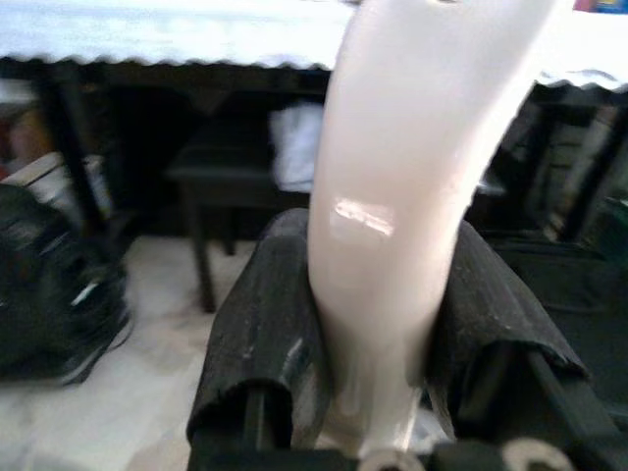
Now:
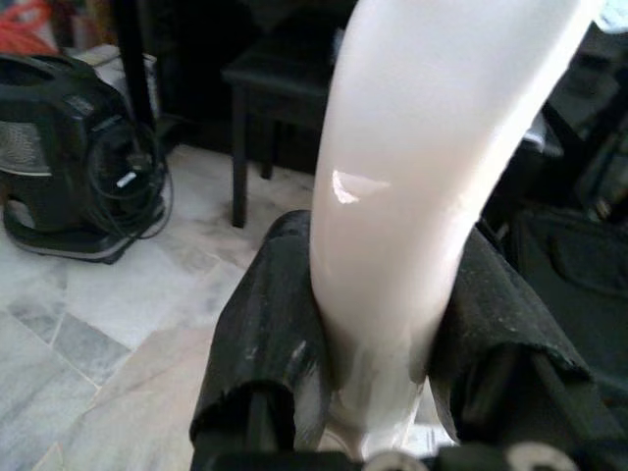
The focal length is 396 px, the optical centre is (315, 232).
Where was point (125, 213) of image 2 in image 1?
[87, 329]
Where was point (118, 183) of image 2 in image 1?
[76, 300]
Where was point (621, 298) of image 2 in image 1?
[593, 314]
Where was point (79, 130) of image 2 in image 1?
[26, 257]
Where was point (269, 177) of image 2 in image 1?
[233, 252]
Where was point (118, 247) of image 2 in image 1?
[85, 365]
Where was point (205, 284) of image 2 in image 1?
[184, 383]
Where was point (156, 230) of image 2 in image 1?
[124, 336]
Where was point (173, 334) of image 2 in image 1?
[157, 449]
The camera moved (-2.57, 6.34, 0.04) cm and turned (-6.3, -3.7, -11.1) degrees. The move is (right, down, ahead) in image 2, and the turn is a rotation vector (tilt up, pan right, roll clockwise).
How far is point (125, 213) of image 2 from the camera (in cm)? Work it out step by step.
In image 1: (87, 329)
Lens distortion: small
Corrected for the turn = (87, 329) rotated by (6.3, 3.7, 11.1) degrees = (113, 241)
Shift in y = 241 - 213 = 28 px
Pixels from centre = 241 - 232 = 9 px
Depth = (focal length × move down - pixels from centre × move ahead) / shift = (396 × 6.34 - 9 × 0.04) / 28 = (2510.64 - 0.36) / 28 = 2510.28 / 28 = 89.7 cm
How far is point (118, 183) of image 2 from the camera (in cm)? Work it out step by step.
In image 1: (76, 300)
Lens distortion: small
Corrected for the turn = (76, 300) rotated by (6.3, 3.7, 11.1) degrees = (107, 212)
Shift in y = 212 - 183 = 29 px
Pixels from centre = 212 - 232 = -20 px
Depth = (focal length × move down - pixels from centre × move ahead) / shift = (396 × 6.34 - (-20) × 0.04) / 29 = (2510.64 - (-0.8)) / 29 = 2511.44 / 29 = 86.6 cm
